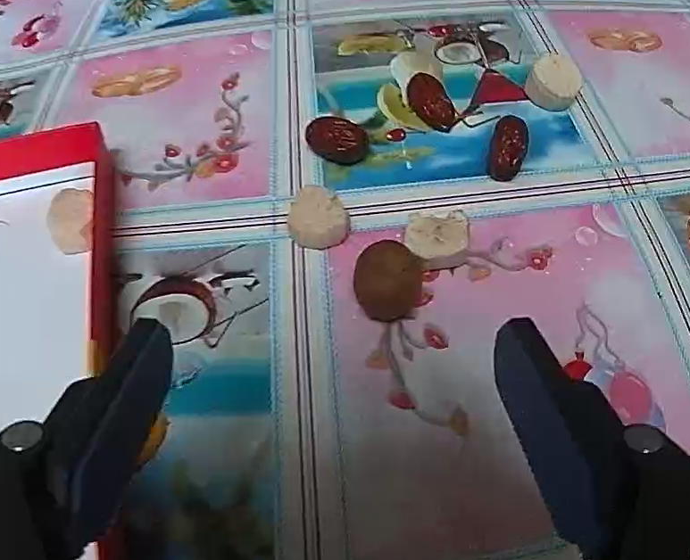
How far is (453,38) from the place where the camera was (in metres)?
0.281

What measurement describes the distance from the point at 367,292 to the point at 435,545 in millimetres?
85

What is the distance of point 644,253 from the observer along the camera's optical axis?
20.0 cm

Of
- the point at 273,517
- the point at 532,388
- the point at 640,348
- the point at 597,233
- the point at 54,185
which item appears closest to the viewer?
the point at 532,388

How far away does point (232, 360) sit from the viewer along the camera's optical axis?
187 millimetres

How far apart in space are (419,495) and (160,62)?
0.262 metres

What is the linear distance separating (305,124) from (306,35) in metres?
0.076

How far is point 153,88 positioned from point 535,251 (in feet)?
0.697

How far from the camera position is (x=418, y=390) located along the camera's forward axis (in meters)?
0.179

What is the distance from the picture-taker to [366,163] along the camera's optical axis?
0.771 ft

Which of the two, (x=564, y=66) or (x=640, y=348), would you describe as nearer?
(x=640, y=348)

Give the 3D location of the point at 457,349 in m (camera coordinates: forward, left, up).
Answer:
(0.186, -0.038, -0.024)

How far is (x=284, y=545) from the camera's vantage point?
0.497ft

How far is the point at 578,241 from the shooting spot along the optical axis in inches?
8.12

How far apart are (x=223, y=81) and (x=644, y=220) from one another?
219mm

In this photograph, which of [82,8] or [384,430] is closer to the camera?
[384,430]

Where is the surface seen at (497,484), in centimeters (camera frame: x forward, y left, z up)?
(15.9, -4.7, -6.5)

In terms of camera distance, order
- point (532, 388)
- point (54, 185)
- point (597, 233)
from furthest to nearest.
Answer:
point (54, 185) → point (597, 233) → point (532, 388)

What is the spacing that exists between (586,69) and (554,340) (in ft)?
0.547

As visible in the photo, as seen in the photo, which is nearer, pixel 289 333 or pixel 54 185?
pixel 289 333

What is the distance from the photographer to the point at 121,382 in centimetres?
9.1

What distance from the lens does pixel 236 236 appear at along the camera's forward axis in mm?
217

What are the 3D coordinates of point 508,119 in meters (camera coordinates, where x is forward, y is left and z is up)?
(0.225, -0.072, 0.068)
